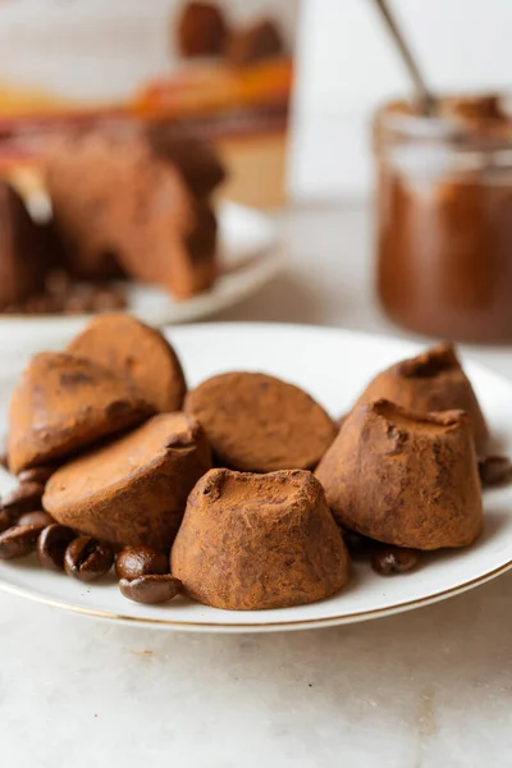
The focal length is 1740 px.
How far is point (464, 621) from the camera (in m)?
0.321
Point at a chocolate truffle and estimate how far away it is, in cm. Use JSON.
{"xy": [259, 542], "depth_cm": 29.6}
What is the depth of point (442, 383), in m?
0.347
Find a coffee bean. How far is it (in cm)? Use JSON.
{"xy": [150, 589], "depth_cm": 29.5}
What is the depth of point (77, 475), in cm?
32.3
